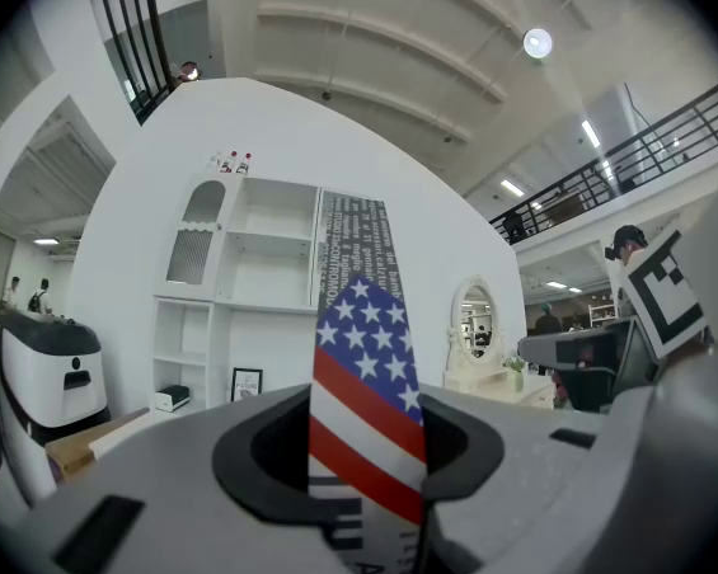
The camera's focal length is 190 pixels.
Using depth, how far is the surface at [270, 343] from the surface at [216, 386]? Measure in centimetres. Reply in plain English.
distance from the surface at [270, 343] to the surface at [216, 386] is roughly 33.5 centimetres
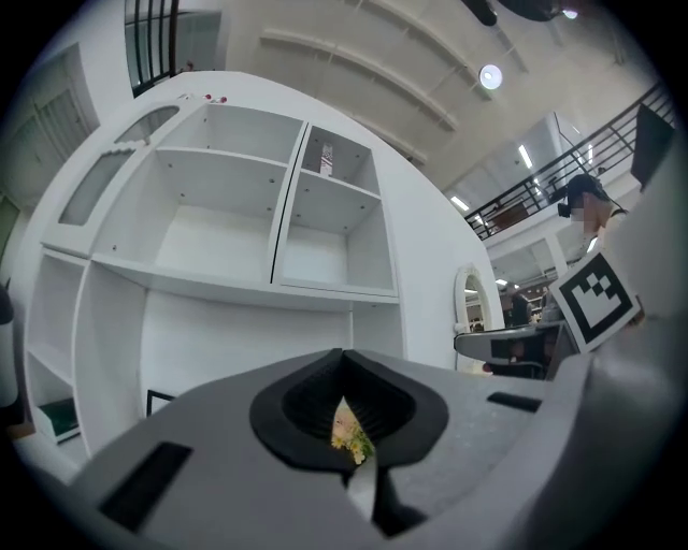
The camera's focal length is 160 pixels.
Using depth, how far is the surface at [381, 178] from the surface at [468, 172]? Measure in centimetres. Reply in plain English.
distance from the surface at [381, 178] to the surface at [468, 172] is roughly 556.9 centimetres
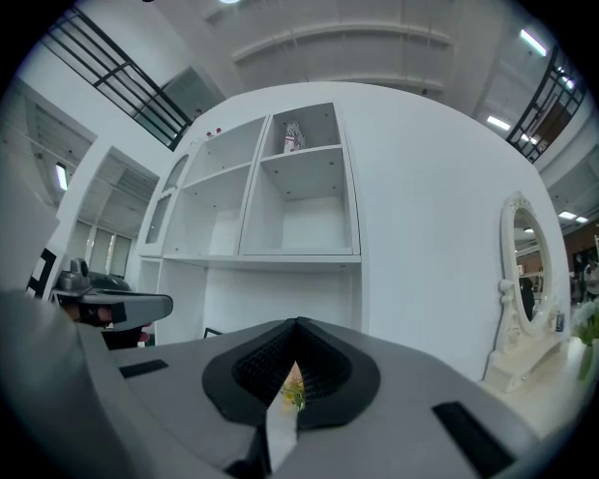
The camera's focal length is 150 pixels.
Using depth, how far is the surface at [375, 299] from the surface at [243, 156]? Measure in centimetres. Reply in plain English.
distance from the surface at [375, 299] to the surface at [243, 156] is roughly 95.1 centimetres
